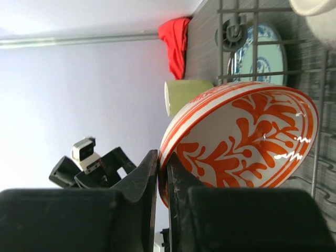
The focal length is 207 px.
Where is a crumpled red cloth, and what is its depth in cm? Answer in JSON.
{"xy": [176, 42], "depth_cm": 71.5}
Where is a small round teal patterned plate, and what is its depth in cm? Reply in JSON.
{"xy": [270, 52], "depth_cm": 25.8}
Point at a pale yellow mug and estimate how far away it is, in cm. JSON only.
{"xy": [186, 94], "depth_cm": 45.5}
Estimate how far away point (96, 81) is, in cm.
87.6
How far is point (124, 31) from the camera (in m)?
0.81
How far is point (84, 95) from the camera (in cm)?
88.3
